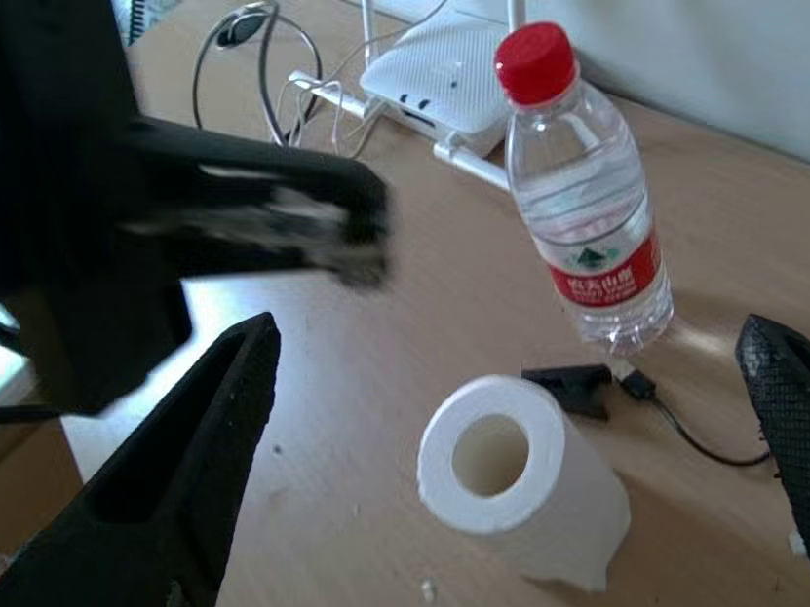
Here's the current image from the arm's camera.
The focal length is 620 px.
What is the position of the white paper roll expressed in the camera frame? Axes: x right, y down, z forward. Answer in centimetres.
(2.5, 6.0, 28.2)
